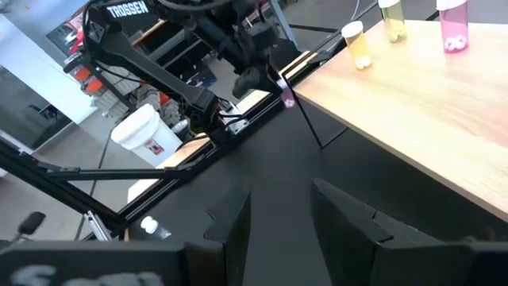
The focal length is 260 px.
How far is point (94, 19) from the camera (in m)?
0.497
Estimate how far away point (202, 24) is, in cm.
43.7
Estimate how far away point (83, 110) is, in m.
4.808
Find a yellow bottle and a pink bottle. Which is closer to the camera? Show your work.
Yellow bottle: pixel (356, 43), depth ≈ 34.7 cm
Pink bottle: pixel (451, 27), depth ≈ 27.7 cm
Depths: 27.7 < 34.7
Closer: pink bottle
